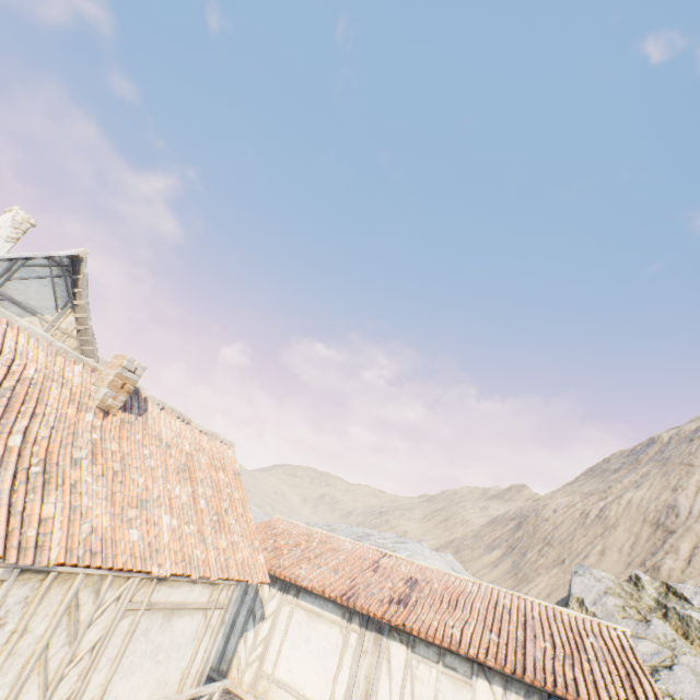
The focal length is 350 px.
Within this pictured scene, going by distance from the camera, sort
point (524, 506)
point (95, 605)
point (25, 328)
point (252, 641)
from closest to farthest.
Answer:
point (95, 605), point (25, 328), point (252, 641), point (524, 506)

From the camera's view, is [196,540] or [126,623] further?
[196,540]

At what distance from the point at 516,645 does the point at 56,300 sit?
16.6m

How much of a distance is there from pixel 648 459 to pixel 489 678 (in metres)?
74.2

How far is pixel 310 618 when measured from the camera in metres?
10.0

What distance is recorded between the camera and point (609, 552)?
3897 centimetres

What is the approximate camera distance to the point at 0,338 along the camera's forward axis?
596cm

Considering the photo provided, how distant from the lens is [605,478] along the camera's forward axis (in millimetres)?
63344

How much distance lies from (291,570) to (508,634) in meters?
5.94

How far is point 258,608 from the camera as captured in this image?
10.7 meters

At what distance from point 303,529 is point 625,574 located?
38.6m

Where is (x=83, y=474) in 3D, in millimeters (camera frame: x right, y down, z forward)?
(-4465, 2081, 5867)

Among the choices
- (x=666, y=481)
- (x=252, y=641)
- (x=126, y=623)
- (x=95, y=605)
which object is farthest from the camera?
(x=666, y=481)

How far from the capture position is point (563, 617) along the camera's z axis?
32.6ft

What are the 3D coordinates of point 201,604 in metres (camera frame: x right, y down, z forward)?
(-2.96, 5.07, 6.98)

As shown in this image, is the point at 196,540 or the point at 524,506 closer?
the point at 196,540

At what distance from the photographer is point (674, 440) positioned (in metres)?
63.4

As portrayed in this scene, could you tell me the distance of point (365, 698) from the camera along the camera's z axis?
8.60 m

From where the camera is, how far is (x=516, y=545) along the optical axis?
5084cm

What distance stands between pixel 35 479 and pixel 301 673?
867cm

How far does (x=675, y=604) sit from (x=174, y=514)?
67.3 feet

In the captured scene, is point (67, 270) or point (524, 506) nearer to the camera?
point (67, 270)

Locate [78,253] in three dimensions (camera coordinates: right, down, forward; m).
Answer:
(-8.89, -3.17, 11.45)
